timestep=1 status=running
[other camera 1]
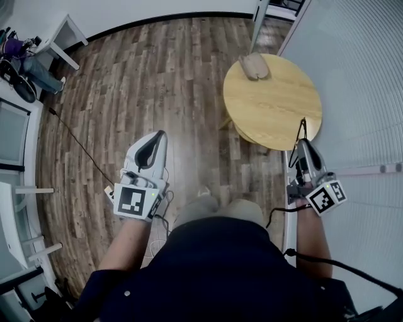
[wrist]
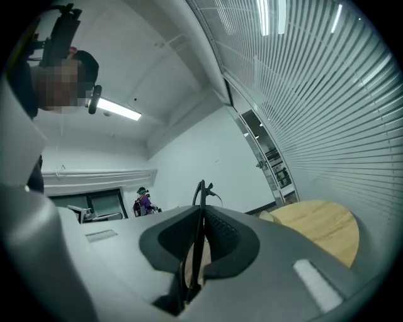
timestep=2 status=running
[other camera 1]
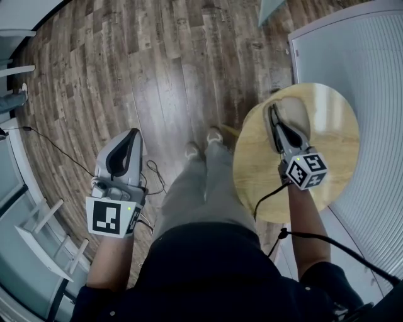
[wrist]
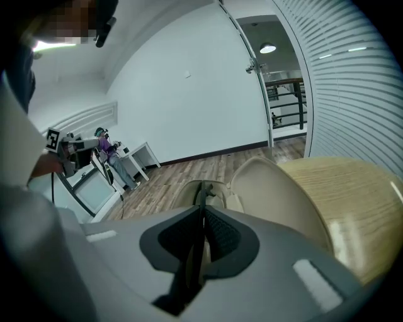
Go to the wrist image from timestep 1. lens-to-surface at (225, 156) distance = 2.01 m
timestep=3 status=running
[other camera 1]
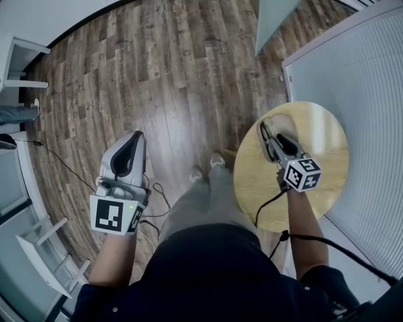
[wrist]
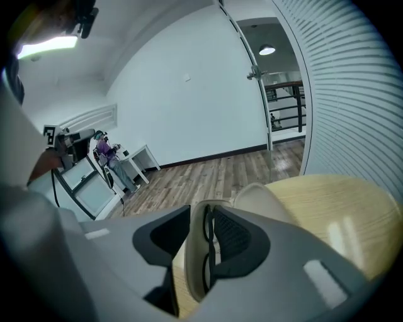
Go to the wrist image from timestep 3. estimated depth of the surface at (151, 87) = 1.29 m
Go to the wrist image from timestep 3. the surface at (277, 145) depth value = 1.36 m
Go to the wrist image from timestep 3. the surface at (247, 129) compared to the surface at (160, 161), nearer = The surface at (247, 129)
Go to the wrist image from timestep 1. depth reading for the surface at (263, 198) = 1.66 m
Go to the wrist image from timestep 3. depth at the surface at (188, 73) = 1.08 m
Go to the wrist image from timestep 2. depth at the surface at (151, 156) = 2.19 m
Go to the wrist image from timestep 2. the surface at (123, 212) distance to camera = 1.33 m
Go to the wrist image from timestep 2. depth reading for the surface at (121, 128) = 2.02 m
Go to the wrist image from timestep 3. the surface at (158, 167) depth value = 2.30 m
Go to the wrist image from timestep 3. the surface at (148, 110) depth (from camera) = 1.55 m
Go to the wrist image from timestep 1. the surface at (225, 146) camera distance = 2.02 m
